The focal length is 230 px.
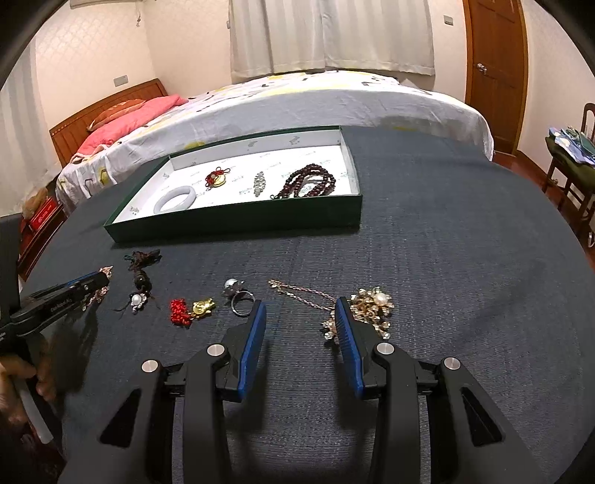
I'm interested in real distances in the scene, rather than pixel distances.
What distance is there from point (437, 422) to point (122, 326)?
0.24m

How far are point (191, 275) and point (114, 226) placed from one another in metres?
0.15

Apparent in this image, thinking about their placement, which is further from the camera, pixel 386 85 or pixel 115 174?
pixel 115 174

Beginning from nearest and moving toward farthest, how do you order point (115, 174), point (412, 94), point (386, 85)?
point (412, 94) < point (386, 85) < point (115, 174)

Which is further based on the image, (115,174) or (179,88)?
(179,88)

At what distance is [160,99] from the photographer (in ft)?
3.79

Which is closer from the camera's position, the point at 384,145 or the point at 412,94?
the point at 384,145

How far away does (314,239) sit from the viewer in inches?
8.02

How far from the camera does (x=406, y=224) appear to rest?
20.2 centimetres

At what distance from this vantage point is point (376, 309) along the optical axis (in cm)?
13.6

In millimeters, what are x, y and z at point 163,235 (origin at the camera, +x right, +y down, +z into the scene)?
(-157, -17, 228)

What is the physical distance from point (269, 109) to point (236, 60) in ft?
5.20

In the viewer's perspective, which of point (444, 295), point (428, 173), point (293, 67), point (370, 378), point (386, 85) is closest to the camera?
point (370, 378)

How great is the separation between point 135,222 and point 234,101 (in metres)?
0.53

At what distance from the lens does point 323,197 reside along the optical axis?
0.605 ft

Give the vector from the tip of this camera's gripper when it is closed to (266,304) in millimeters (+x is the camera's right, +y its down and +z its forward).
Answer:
(-26, 4, 34)

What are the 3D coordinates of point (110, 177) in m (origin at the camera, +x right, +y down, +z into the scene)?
(-0.793, -0.300, 0.667)

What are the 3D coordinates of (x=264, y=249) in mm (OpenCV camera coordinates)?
(-32, 0, 202)

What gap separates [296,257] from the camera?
0.628 feet

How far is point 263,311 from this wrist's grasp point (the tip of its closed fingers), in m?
0.03

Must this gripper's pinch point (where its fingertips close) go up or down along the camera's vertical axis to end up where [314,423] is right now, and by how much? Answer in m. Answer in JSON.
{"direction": "down", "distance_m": 0.062}

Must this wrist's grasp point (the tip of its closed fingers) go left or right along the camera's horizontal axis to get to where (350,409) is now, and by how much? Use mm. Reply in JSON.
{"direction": "right", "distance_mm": 27}

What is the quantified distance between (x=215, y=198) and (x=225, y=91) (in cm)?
137.9

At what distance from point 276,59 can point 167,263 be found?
1.89m

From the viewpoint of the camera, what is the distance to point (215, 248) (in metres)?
0.21

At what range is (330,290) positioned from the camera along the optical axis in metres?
0.17

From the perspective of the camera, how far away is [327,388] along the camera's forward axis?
0.12 meters
